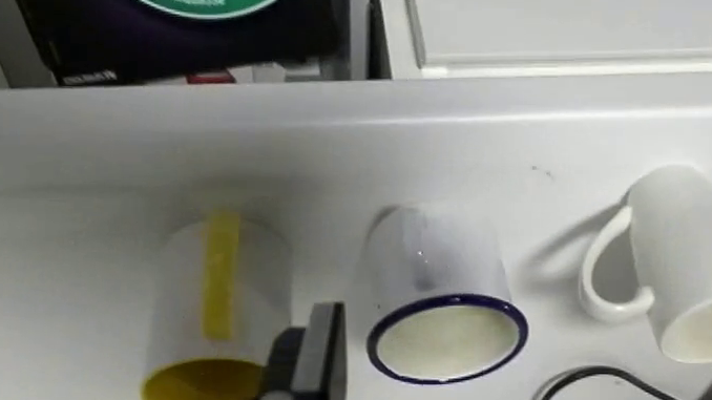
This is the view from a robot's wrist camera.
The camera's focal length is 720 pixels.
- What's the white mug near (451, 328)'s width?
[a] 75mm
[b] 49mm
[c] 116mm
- [a] 75mm
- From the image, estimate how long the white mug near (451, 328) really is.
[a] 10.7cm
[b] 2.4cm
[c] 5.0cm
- [a] 10.7cm
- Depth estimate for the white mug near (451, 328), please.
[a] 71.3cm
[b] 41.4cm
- [b] 41.4cm
